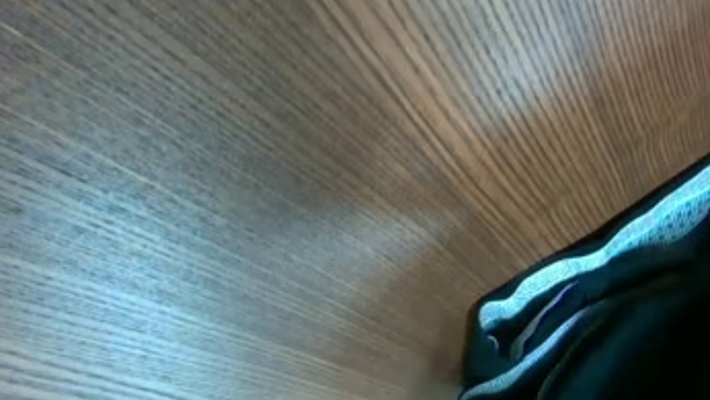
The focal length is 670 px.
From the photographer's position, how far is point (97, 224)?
159 mm

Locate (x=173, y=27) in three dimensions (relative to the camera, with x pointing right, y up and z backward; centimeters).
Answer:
(-3.6, 3.4, -13.1)

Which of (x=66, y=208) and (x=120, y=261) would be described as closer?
(x=66, y=208)

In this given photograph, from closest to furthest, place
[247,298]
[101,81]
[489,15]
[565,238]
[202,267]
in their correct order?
[101,81] < [489,15] < [202,267] < [247,298] < [565,238]

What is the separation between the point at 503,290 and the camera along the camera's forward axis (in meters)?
0.280

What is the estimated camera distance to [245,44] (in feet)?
0.463

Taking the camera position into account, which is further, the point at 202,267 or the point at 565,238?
the point at 565,238

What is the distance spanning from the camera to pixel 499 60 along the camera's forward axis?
17.9cm

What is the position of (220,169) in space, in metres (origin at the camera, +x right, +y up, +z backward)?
(-0.033, 0.008, -0.164)

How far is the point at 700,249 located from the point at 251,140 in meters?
0.233

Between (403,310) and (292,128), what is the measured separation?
0.381 ft

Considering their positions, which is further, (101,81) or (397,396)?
(397,396)

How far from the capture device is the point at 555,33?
181mm

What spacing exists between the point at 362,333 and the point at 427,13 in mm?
139

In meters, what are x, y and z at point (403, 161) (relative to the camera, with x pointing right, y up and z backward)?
(0.014, 0.011, -0.192)

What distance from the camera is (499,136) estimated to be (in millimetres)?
204

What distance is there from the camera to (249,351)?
0.230m

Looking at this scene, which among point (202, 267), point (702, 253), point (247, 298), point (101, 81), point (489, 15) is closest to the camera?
point (101, 81)

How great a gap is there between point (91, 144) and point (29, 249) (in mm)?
33

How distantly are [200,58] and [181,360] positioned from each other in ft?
0.379

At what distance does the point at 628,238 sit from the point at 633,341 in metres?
0.043

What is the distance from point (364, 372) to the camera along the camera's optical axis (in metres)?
0.283

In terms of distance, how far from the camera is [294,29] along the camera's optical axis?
14.4cm
